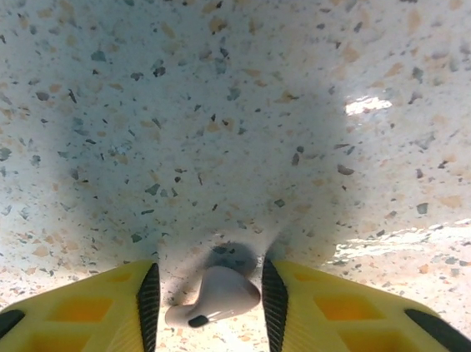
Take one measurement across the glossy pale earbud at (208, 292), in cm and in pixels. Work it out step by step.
Physical size ≈ 1.2 cm
Endpoints: (203, 276), (217, 321)
Size in the image = √((217 - 203)² + (321 - 276)²) = 47 px
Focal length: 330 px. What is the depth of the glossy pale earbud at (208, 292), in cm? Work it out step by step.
Distance = focal length × physical size / size in the image = 330 × 1.2 / 47 = 8.4 cm
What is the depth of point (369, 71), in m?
0.063
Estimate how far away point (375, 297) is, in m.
0.067
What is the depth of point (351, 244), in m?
0.085
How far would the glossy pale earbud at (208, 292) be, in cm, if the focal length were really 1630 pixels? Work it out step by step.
Distance = focal length × physical size / size in the image = 1630 × 1.2 / 47 = 41.6 cm
